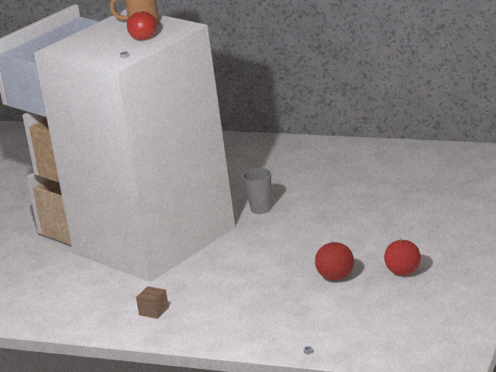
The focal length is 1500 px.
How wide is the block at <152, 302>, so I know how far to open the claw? Edge to edge, the block at <152, 302> spans 6 centimeters.
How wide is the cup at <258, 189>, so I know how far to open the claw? Edge to edge, the cup at <258, 189> spans 6 centimeters.
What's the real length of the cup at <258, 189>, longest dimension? The true length of the cup at <258, 189>, not its pixel size, is 11 centimeters.
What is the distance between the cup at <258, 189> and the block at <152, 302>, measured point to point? Measured in 3D, the distance from the cup at <258, 189> to the block at <152, 302> is 47 centimeters.
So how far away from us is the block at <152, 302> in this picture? The block at <152, 302> sits 313 centimeters from the camera.
